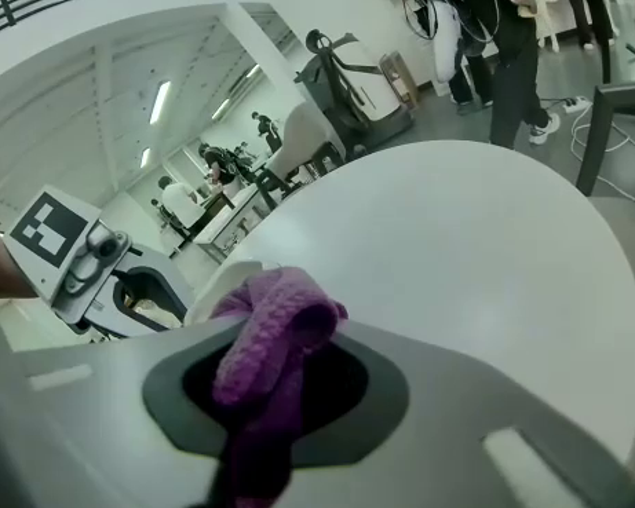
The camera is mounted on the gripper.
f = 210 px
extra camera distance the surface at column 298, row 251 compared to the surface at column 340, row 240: 4 centimeters.
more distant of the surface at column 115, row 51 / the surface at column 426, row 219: The surface at column 115, row 51.
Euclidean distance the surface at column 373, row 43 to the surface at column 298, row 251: 322 centimeters.
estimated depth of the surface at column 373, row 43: 187 centimeters.
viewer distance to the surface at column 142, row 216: 418 centimeters.
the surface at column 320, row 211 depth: 31 centimeters.
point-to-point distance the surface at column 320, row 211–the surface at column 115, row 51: 301 centimeters.
